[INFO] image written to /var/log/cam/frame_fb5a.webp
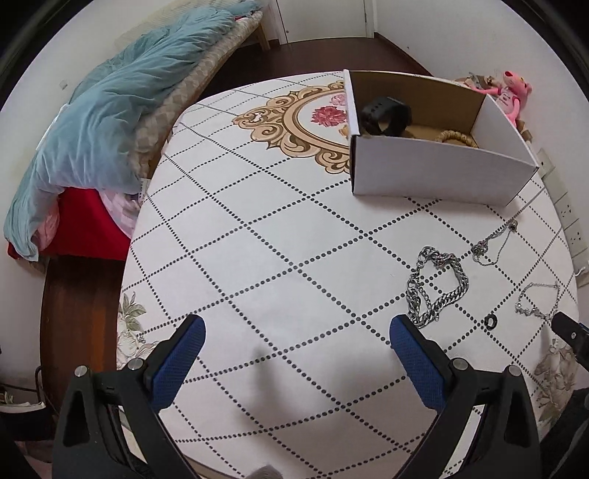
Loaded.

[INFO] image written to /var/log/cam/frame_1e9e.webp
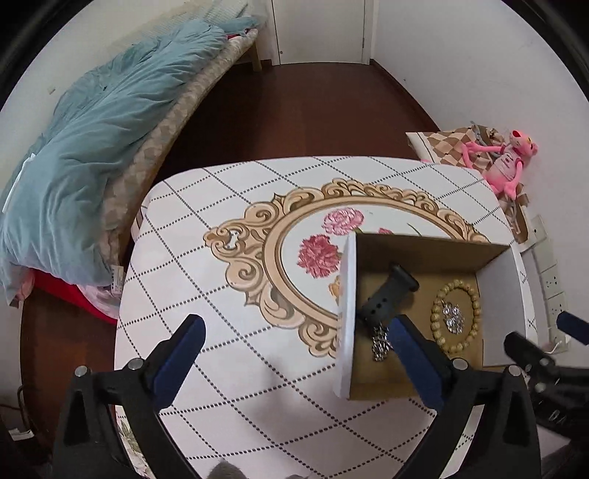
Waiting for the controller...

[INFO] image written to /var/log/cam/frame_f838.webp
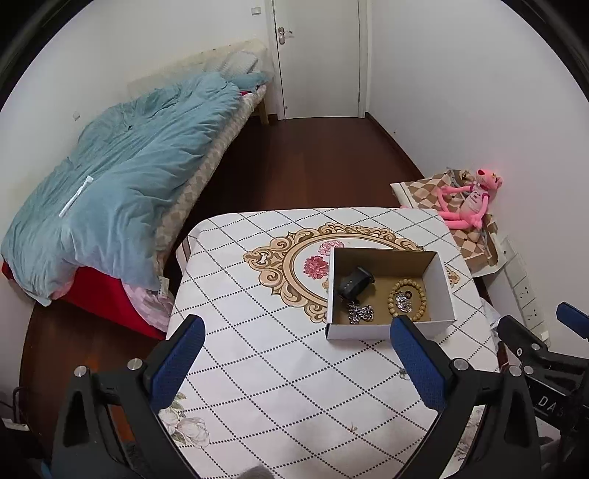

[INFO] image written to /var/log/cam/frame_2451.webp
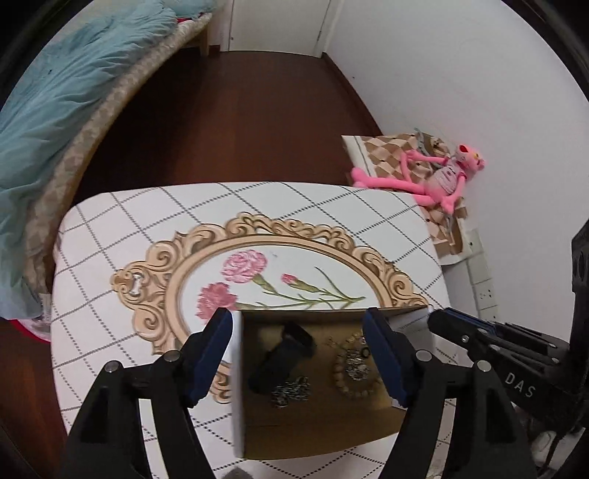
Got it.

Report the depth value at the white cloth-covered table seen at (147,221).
232 mm

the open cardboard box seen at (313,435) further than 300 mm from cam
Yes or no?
no

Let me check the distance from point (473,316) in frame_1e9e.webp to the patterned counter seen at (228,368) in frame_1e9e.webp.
266 mm

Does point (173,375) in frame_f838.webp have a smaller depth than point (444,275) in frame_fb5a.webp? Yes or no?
yes

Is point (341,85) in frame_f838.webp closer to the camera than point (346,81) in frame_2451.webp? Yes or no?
no

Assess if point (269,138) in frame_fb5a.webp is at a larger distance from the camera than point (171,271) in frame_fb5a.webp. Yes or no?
yes

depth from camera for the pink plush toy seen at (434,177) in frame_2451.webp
604 mm

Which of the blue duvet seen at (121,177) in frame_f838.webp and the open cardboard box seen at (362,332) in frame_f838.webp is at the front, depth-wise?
the open cardboard box

